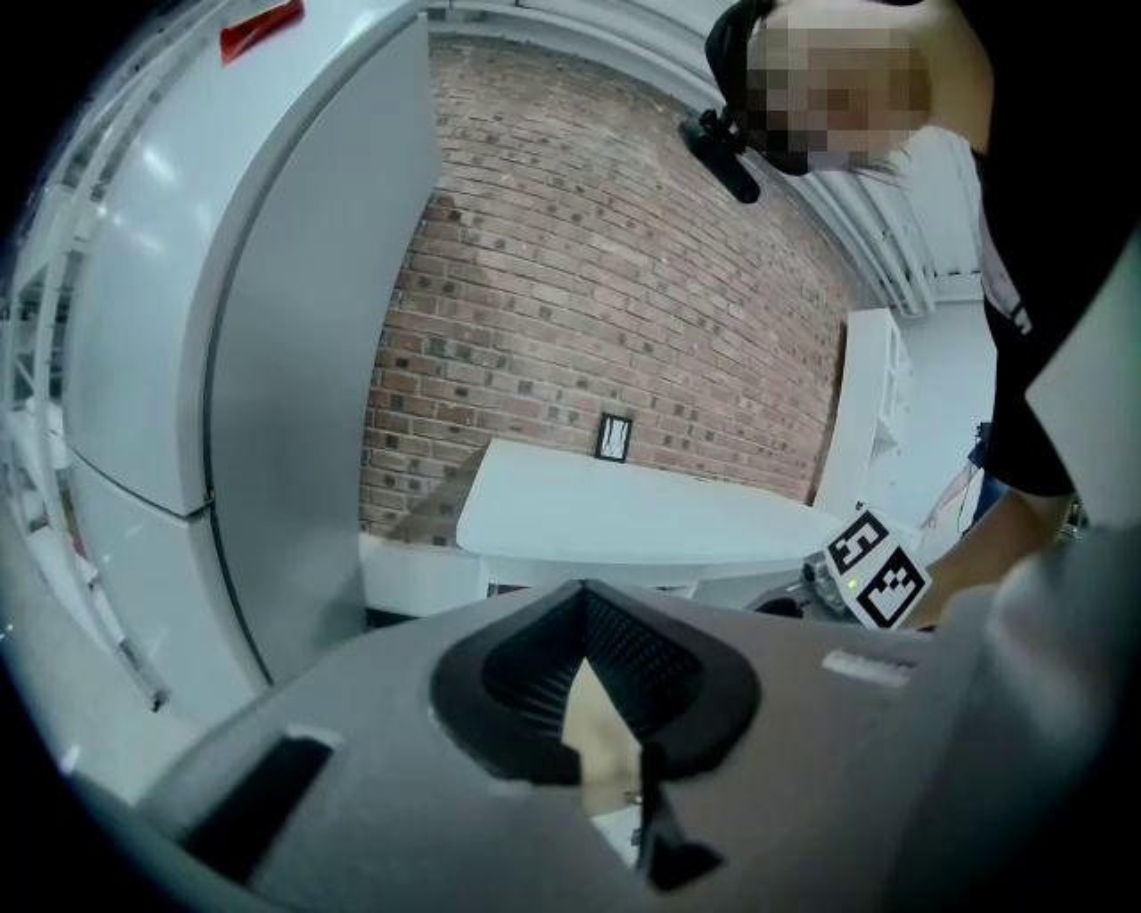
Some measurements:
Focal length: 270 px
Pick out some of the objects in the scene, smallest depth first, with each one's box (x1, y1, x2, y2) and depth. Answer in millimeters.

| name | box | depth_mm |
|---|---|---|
| white table | [458, 440, 840, 587] | 317 |
| black framed picture | [595, 414, 633, 462] | 869 |

